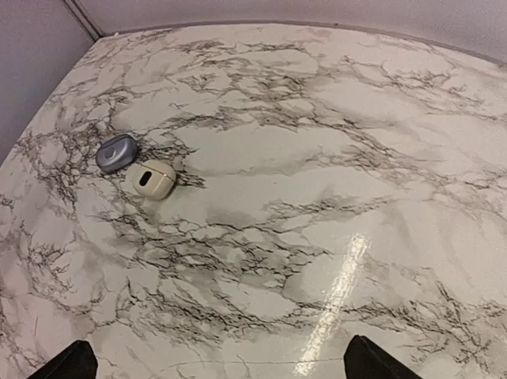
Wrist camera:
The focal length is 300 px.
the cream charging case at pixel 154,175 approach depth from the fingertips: 26.4 cm
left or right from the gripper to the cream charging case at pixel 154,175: left
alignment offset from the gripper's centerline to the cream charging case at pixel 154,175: 7.4 cm left / 2.9 cm down
